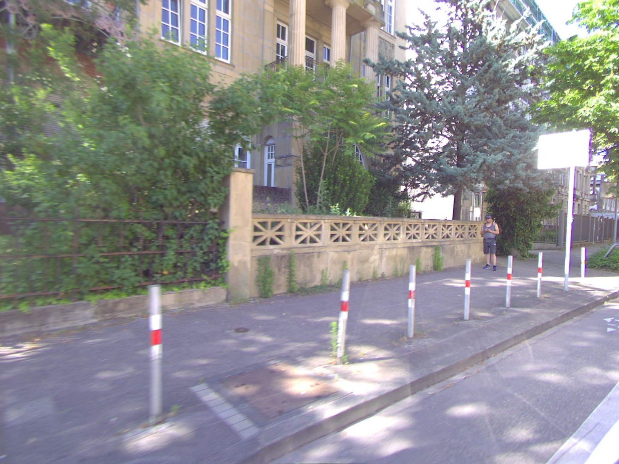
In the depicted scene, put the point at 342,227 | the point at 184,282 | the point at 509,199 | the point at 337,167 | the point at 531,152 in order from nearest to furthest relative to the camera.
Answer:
the point at 184,282, the point at 342,227, the point at 337,167, the point at 531,152, the point at 509,199

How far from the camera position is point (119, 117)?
5.33 metres

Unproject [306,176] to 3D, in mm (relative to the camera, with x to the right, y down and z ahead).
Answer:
(-56, -1395, 10017)

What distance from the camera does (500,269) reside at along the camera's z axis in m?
11.1

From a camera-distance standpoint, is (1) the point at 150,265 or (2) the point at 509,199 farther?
(2) the point at 509,199

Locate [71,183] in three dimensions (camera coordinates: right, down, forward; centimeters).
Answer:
(-303, -59, 502)

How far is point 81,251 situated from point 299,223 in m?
3.90

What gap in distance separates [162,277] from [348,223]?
155 inches

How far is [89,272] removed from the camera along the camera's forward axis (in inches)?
191

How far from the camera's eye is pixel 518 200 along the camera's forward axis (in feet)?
48.3

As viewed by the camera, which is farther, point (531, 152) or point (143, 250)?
point (531, 152)

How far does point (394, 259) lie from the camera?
9175 millimetres

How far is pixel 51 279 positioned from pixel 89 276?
38 centimetres

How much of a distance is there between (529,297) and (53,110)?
29.1ft

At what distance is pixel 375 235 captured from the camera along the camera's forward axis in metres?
8.90

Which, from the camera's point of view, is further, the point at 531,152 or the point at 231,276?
the point at 531,152

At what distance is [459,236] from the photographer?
11620 millimetres

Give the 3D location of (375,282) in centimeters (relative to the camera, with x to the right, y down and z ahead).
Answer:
(142, 104, 819)

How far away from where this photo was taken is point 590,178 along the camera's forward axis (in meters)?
51.2

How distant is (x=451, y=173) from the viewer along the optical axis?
11065 millimetres

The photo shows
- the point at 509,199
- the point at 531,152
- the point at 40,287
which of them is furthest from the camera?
the point at 509,199

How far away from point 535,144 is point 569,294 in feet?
14.7

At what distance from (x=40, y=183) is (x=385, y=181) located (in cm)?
998
